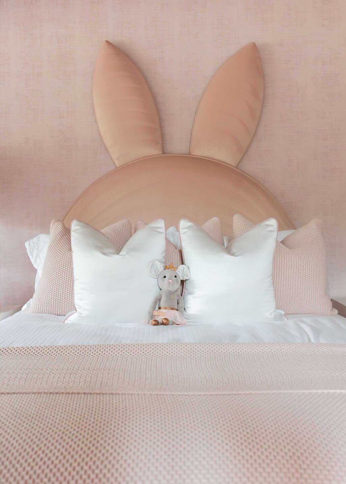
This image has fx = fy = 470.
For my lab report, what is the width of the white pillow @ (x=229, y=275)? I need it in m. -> It measures about 0.458 m.
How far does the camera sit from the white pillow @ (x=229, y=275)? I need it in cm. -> It's 213.2 cm away.
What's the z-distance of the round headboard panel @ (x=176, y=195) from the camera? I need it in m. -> About 2.903 m from the camera.
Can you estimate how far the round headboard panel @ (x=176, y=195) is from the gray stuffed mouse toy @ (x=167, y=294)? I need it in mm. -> roughly 890 mm
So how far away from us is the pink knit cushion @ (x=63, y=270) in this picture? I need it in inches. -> About 90.1 in.
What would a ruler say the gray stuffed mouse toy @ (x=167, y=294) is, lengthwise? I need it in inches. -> 11.3 in end to end.
